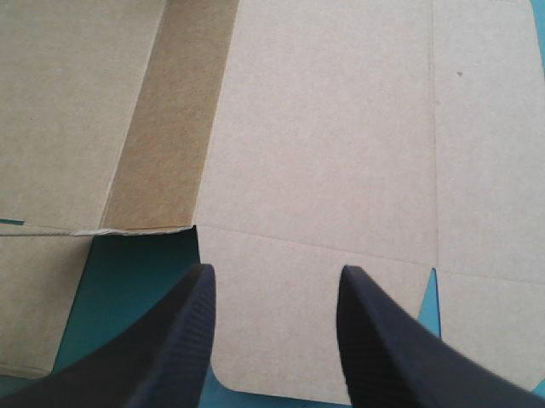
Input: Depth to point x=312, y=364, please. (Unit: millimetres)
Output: Its depth is about 283 mm.
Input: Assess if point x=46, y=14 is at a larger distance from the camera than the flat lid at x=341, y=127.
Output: yes
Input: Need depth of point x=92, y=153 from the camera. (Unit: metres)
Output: 0.363 m.
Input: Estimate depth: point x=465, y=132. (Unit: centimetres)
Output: Somewhere near 36.4 cm.
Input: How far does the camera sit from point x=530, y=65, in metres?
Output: 0.391 m.
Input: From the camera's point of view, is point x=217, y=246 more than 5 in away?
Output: yes
